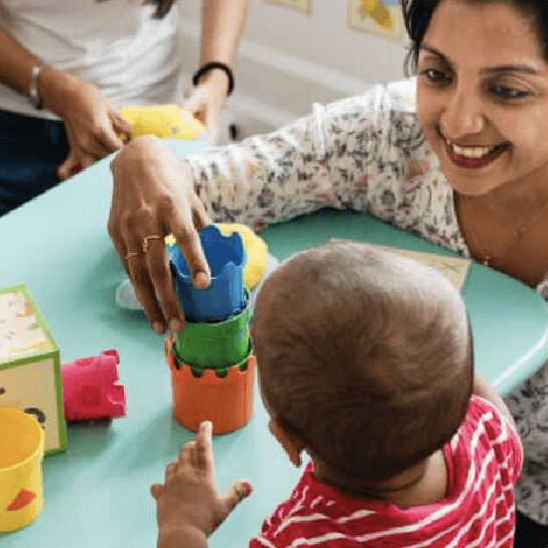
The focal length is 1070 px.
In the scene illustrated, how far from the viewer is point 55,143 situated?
1324mm

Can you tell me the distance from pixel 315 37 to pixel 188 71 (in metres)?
0.18

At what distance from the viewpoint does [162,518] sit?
0.67 meters

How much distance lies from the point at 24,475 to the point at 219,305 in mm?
176

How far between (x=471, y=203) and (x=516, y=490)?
0.32 meters

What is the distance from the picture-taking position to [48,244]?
0.95 metres

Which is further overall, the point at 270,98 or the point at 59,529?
the point at 270,98

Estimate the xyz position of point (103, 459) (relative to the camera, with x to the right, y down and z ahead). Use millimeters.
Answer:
(-119, 129, 742)

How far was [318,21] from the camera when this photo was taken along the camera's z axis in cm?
140

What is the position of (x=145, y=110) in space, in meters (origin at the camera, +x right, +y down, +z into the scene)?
(-0.15, -0.19, 1.25)

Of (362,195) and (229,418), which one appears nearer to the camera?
(229,418)

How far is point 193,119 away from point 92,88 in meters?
0.15

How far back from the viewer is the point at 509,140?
35.4 inches

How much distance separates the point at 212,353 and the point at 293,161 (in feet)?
0.99

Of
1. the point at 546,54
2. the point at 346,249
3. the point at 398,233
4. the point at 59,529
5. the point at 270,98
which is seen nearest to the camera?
the point at 346,249

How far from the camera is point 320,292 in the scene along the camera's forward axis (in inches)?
22.0

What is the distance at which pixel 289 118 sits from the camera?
150 cm

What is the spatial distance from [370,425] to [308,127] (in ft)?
1.65

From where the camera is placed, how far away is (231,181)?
0.99 m

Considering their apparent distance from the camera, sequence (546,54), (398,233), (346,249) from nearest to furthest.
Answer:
(346,249)
(546,54)
(398,233)

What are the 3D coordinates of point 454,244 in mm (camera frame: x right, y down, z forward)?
(170, -28, 1005)

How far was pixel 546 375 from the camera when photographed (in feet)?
3.31

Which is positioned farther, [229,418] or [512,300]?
[512,300]
